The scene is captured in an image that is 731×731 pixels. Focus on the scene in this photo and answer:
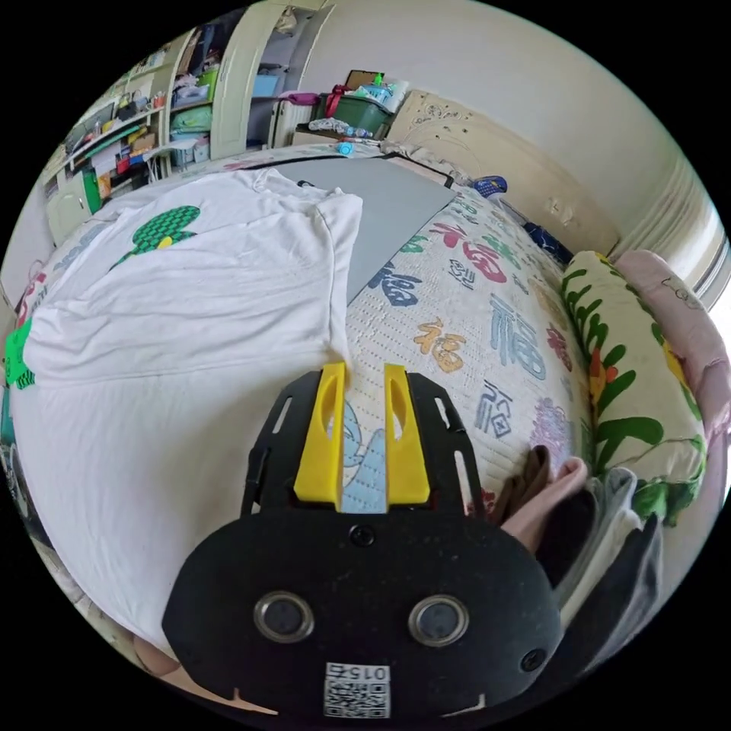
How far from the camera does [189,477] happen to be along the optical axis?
17.4cm

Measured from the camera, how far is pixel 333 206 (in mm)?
462

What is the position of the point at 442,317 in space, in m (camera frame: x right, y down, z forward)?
(0.152, -0.106, 0.398)

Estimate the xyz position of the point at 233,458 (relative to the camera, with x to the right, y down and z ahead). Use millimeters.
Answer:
(-144, 95, 201)

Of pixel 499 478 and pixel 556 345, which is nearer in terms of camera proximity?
pixel 499 478

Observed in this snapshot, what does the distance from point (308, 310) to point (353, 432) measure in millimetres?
184

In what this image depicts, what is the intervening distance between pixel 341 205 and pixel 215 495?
0.654m

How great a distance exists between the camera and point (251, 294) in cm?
29.0

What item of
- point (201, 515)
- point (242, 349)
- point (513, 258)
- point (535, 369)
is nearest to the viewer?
point (201, 515)

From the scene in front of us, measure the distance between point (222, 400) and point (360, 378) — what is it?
0.180m

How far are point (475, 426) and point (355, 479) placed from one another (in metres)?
0.209

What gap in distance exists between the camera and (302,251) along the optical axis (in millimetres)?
357

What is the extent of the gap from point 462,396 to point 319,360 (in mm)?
234

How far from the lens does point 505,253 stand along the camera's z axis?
31.62 inches

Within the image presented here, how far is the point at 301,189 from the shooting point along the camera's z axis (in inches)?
19.22

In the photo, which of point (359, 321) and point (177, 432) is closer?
point (177, 432)

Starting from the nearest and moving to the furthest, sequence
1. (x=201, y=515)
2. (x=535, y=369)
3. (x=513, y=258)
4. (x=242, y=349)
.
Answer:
(x=201, y=515)
(x=242, y=349)
(x=535, y=369)
(x=513, y=258)

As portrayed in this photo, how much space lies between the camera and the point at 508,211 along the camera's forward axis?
1.691 metres

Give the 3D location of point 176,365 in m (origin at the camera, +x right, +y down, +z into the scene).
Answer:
(-0.242, -0.008, 0.216)

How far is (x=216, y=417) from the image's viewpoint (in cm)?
21.1

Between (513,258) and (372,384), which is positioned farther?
(513,258)

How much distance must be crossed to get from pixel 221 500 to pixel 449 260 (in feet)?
2.270

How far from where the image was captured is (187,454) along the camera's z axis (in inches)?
7.21
